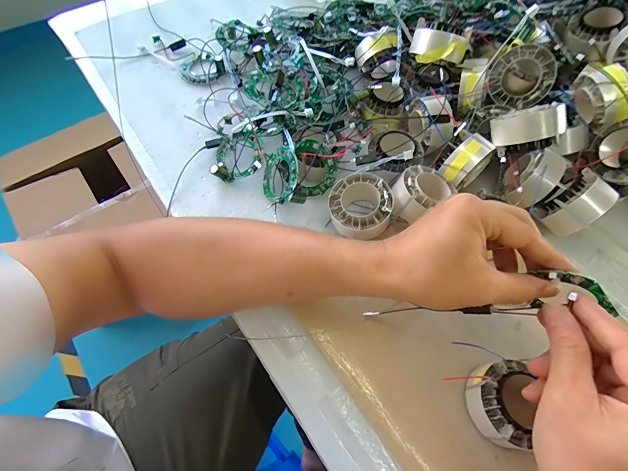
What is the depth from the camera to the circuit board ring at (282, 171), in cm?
37.7
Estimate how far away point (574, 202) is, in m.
0.339
